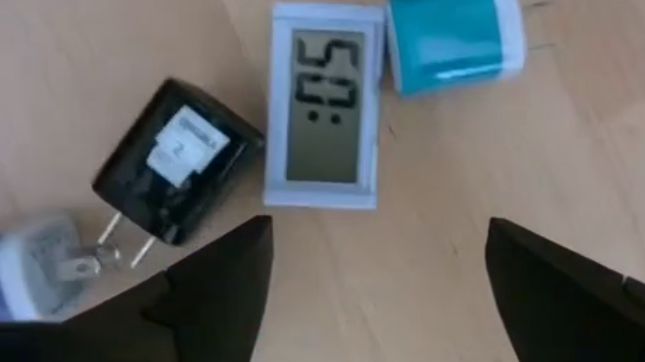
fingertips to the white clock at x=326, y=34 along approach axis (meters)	0.054
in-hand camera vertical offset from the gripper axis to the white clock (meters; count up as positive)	+0.043
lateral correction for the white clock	left
